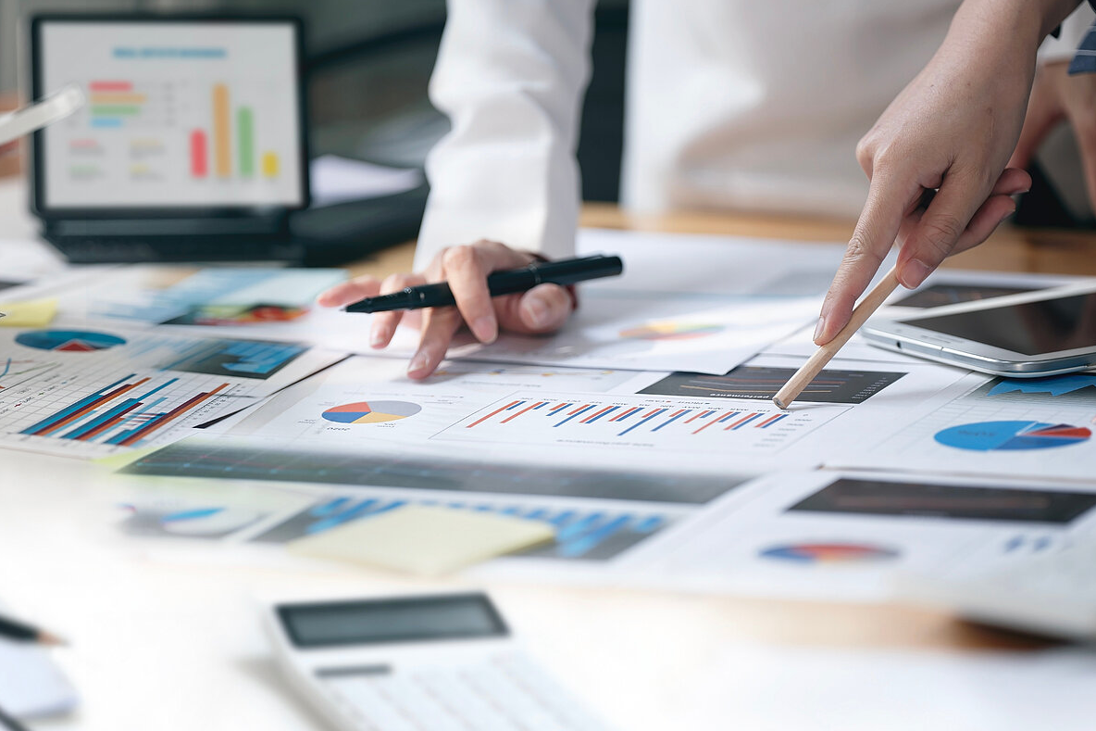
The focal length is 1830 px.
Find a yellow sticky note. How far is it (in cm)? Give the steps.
Position in the image: (424, 538)
Edges: (289, 546), (552, 531)
Size in the image = sqrt((552 - 289)**2 + (546 - 531)**2) = 263 px
Real size ~ 9.4 cm
Depth = focal length * real size / size in the image = 1830 * 9.4 / 263 = 65.4 cm
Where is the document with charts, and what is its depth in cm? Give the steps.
Position in the image: (471, 465)
Edges: (130, 486), (955, 380)
Size in the image = sqrt((955 - 130)**2 + (486 - 380)**2) = 832 px
Real size ~ 34.0 cm
Depth = focal length * real size / size in the image = 1830 * 34.0 / 832 = 74.8 cm
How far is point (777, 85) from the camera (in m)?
1.244
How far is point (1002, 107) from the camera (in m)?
0.839
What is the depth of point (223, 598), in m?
0.623
